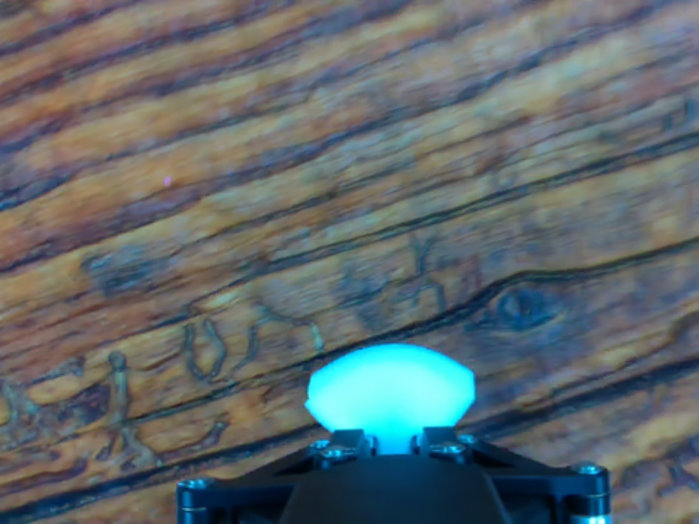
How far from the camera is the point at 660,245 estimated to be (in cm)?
27.9

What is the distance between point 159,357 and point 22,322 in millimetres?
60

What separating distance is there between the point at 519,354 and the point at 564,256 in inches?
1.85

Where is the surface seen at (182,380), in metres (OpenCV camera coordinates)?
(-0.072, 0.051, 0.290)

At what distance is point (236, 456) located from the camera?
0.29 metres

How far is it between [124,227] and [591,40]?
218mm

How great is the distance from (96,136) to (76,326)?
82 millimetres

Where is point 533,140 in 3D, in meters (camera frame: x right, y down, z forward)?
(0.080, -0.053, 0.282)

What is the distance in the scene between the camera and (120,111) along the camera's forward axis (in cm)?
29.2

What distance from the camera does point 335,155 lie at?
0.942 feet

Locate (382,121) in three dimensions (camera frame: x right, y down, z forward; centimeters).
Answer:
(1.4, -6.1, 28.6)

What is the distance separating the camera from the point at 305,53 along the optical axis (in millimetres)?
288

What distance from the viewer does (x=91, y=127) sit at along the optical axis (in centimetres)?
29.2

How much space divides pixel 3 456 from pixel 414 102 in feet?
0.77

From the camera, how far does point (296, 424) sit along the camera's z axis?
28.7cm

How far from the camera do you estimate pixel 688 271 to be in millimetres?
278

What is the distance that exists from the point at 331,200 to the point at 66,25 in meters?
0.14

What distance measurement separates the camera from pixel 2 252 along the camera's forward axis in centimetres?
29.4
